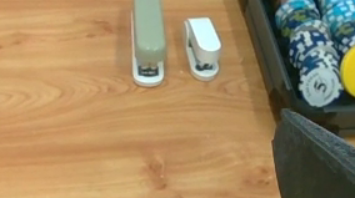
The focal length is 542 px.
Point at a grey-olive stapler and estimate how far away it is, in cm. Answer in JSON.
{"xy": [149, 36], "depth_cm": 49.6}
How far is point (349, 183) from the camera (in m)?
0.101
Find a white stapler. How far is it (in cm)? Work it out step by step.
Position in the image: (201, 46)
Endpoints: (203, 18), (203, 80)
Size in pixels = 80 - 18 = 62 px
Actual size ≈ 6.1 cm
Distance from the camera = focal length × actual size / size in pixels = 542 × 6.1 / 62 = 53.3 cm
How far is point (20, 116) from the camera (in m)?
0.490
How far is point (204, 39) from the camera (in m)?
0.509
